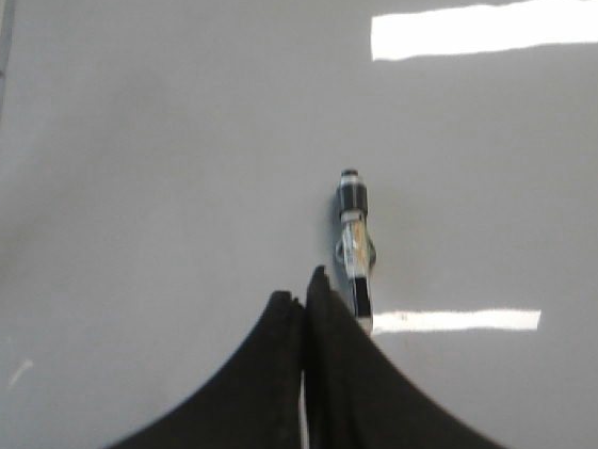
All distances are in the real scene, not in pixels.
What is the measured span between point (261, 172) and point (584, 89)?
0.27 m

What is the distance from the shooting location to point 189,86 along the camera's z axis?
0.44 meters

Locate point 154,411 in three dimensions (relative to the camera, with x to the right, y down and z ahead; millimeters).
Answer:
(-102, 131, 377)

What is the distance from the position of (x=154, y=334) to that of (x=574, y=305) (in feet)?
1.01

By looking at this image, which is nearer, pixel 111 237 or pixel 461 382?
pixel 461 382

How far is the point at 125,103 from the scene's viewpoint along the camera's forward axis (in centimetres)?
43.8

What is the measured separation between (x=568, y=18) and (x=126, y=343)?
1.457ft

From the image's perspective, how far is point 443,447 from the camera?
0.06 metres

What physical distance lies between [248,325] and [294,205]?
0.10m

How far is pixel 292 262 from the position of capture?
1.311ft

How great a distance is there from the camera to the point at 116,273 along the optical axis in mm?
403

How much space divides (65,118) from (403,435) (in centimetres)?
43.9

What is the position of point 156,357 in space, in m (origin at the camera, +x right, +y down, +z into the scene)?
(-0.104, 0.097, 0.387)

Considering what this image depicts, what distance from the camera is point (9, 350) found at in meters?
0.39

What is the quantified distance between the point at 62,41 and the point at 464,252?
1.244 feet

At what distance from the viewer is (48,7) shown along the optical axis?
1.514 feet

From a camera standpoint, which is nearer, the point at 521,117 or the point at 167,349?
the point at 167,349

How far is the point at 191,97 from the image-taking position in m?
0.44

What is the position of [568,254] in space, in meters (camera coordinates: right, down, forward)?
(0.202, 0.022, 0.391)

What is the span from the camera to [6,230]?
0.41 meters

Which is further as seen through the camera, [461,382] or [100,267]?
[100,267]
